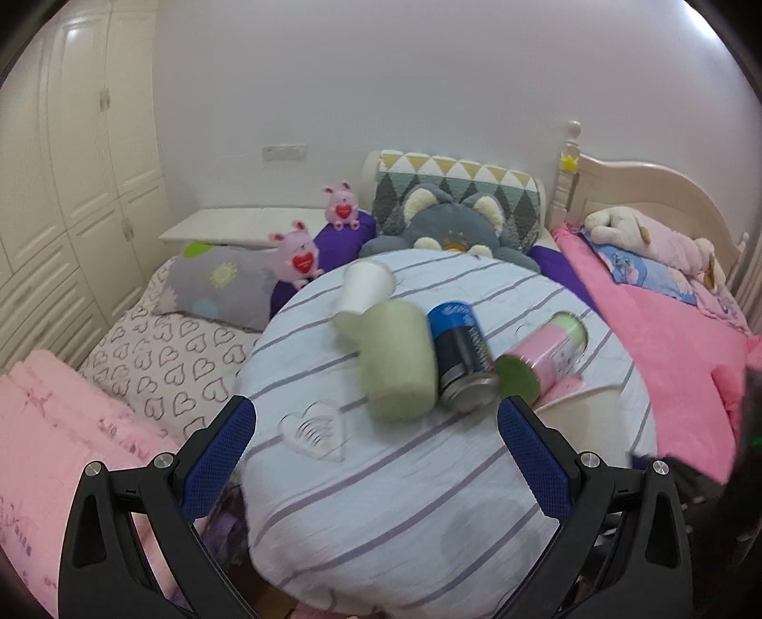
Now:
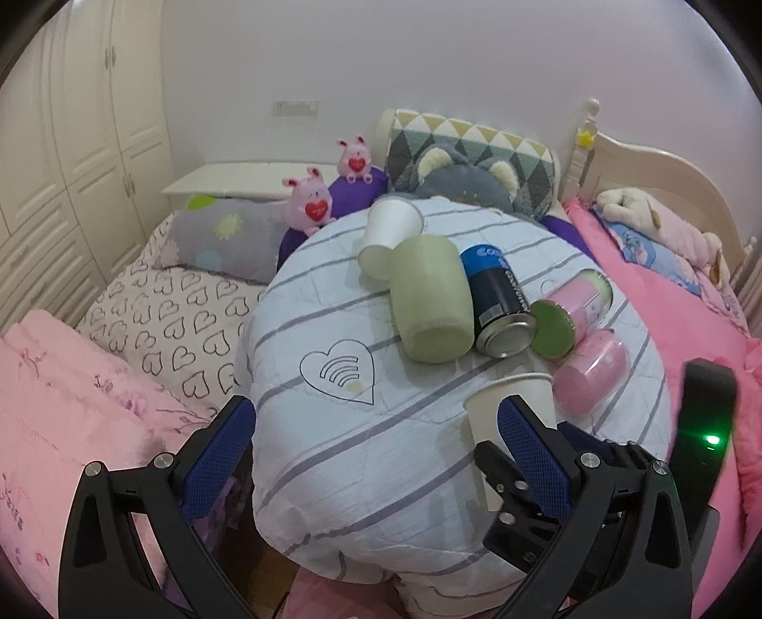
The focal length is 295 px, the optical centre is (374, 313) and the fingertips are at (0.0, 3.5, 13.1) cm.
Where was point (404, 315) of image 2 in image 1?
[369, 380]
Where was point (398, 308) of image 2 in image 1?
[365, 372]
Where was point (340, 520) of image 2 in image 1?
[316, 559]
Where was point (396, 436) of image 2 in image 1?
[365, 487]
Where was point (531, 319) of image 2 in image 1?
[494, 376]
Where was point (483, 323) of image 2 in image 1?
[446, 382]
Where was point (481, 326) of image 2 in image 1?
[445, 385]
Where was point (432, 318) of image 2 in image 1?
[392, 384]
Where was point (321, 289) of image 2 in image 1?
[299, 353]
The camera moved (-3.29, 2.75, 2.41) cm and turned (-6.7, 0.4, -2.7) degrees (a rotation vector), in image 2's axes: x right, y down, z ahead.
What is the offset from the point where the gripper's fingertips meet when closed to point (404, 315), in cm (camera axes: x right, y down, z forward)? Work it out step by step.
Same point in image 1: (369, 380)
Lens distortion: small
Without the rotation = (369, 380) rotated by (6.7, -0.4, 2.7) degrees = (365, 344)
Disparity in x = 365 - 404 = -39 px
Pixels from centre = 365 - 374 = -9 px
Depth = (focal length * move right - pixels from centre * move ahead) / disparity = (295 * (-3.29) - (-9) * 2.41) / (-39) = (-970.55 - (-21.69)) / (-39) = -948.86 / (-39) = 24.3 cm
Right of the camera = (x - centre x) * depth / focal length = (404 - 374) * 24.3 / 295 = 2.5 cm
Down from the camera = (y - centre y) * depth / focal length = (315 - 313) * 24.3 / 295 = 0.2 cm
From the fingertips = (right, down, depth) - fingertips = (2.5, 0.2, 24.3) - (0.0, 3.5, 13.1) = (2.5, -3.3, 11.2) cm
Between the fingers? no
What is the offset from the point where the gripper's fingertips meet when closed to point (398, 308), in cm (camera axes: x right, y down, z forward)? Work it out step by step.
Same point in image 1: (365, 372)
Lens distortion: small
Without the rotation = (365, 372) rotated by (6.7, -0.4, 2.7) degrees = (361, 336)
Disparity in x = 361 - 398 = -37 px
Pixels from centre = 361 - 374 = -13 px
Depth = (focal length * move right - pixels from centre * move ahead) / disparity = (295 * (-3.29) - (-13) * 2.41) / (-37) = (-970.55 - (-31.33)) / (-37) = -939.22 / (-37) = 25.4 cm
Right of the camera = (x - centre x) * depth / focal length = (398 - 374) * 25.4 / 295 = 2.1 cm
Down from the camera = (y - centre y) * depth / focal length = (308 - 313) * 25.4 / 295 = -0.4 cm
From the fingertips = (right, down, depth) - fingertips = (2.1, -0.4, 25.4) - (0.0, 3.5, 13.1) = (2.1, -3.9, 12.3) cm
Between the fingers? no
